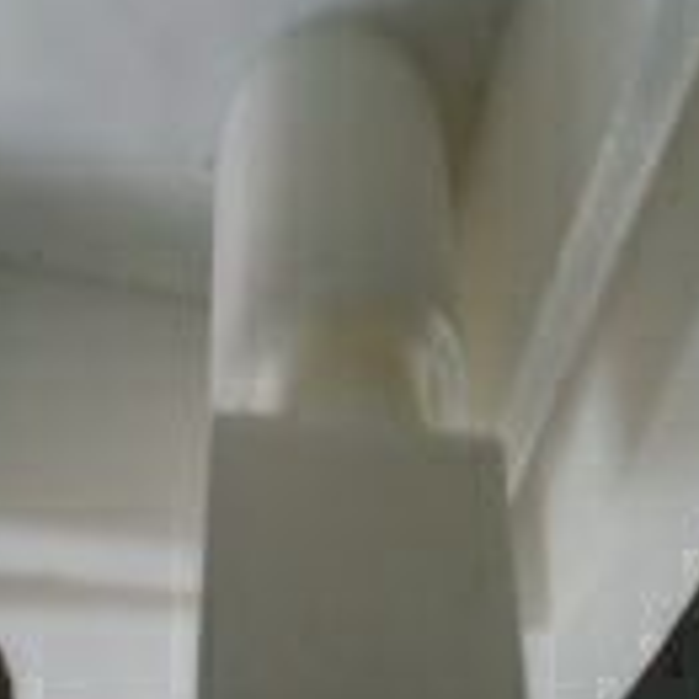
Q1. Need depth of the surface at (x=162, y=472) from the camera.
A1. 12 centimetres

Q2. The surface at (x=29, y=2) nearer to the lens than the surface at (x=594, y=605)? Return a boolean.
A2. true

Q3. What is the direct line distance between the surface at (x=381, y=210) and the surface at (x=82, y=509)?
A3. 5 centimetres

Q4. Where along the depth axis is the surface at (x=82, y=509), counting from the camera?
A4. 12 centimetres

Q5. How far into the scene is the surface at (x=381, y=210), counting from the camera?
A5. 10 centimetres

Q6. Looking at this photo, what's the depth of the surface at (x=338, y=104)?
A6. 10 centimetres

